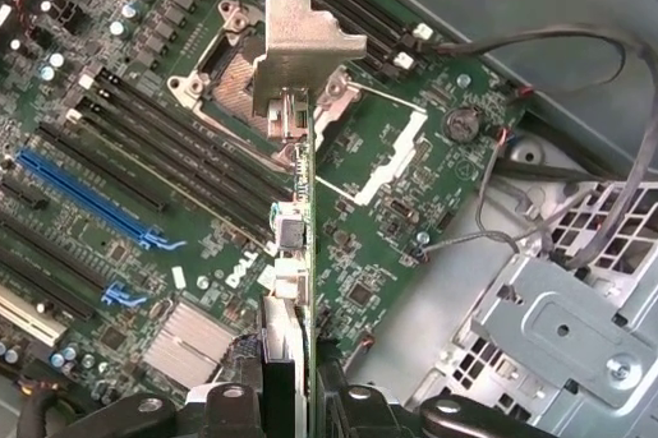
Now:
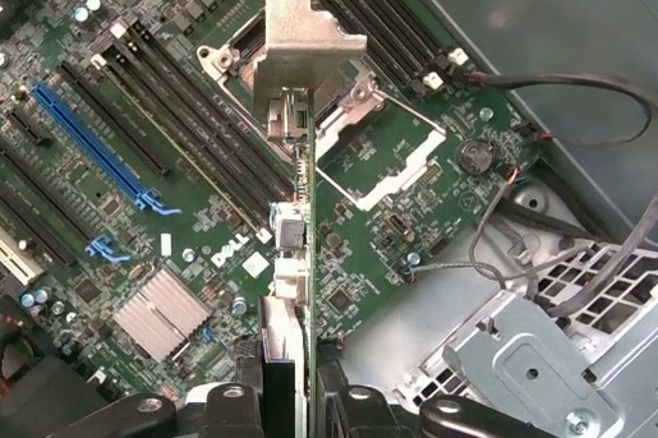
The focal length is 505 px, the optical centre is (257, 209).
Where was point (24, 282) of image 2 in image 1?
[50, 344]
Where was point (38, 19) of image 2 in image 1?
[7, 87]
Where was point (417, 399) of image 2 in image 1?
[456, 373]
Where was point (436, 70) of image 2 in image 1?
[404, 50]
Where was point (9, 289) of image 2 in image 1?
[37, 353]
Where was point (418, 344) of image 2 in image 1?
[446, 320]
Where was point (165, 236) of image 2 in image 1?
[176, 270]
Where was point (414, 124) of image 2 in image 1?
[394, 107]
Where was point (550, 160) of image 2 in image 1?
[537, 111]
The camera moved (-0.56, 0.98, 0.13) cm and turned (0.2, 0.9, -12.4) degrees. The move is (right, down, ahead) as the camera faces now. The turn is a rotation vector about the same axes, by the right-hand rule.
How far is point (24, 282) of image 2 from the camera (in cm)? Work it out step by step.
Same point in image 1: (50, 344)
Lens distortion: small
Corrected for the turn = (50, 344) rotated by (-0.2, -0.9, 12.4) degrees = (16, 298)
Parallax in y = 298 - 282 = 16 px
Pixels from centre = 298 - 209 = 89 px
Depth = (focal length * move down - pixels from centre * move ahead) / parallax = (505 * 0.98 - 89 * 0.13) / 16 = (494.9 - 11.57) / 16 = 483.33 / 16 = 30.2 cm
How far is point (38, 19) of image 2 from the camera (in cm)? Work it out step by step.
Same point in image 1: (7, 87)
Lens distortion: small
Corrected for the turn = (7, 87) rotated by (-0.2, -0.9, 12.4) degrees = (30, 36)
Parallax in y = 36 - 19 = 17 px
Pixels from centre = 36 - 209 = -173 px
Depth = (focal length * move down - pixels from centre * move ahead) / parallax = (505 * 0.98 - (-173) * 0.13) / 17 = (494.9 - (-22.49)) / 17 = 517.39 / 17 = 30.4 cm
